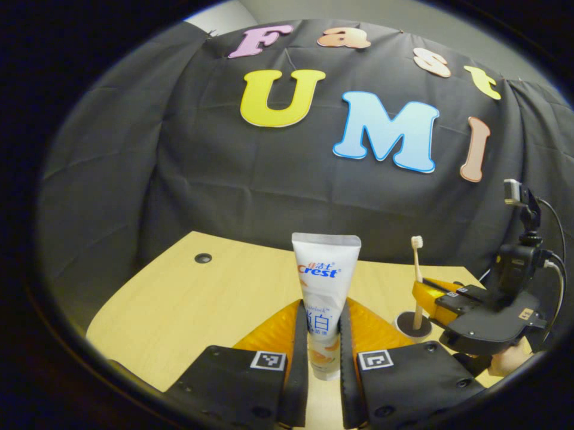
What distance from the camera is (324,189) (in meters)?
0.720

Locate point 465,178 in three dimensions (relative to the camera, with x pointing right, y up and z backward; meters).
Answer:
(0.761, 0.197, -0.547)

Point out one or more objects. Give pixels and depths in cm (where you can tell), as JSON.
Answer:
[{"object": "worktop", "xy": [191, 305], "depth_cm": 36.0}, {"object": "toothbrush", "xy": [416, 280]}]

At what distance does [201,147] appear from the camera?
0.771 m

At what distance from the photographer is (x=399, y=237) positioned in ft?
2.291

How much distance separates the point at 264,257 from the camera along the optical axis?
2.079 ft

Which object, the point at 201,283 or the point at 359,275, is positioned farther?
the point at 359,275

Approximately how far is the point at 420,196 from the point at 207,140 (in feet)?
3.150

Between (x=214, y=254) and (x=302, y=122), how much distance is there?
632 mm

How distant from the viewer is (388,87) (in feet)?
1.800

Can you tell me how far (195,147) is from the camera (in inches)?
30.56

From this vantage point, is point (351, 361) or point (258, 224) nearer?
point (351, 361)

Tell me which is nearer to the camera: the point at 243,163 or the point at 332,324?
the point at 332,324

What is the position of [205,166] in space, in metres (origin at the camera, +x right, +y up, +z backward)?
(-0.374, 0.244, -0.791)

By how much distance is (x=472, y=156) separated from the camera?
50.6 centimetres

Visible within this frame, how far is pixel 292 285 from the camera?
19.50 inches

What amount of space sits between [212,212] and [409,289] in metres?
0.864

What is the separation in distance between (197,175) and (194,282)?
1.869 feet
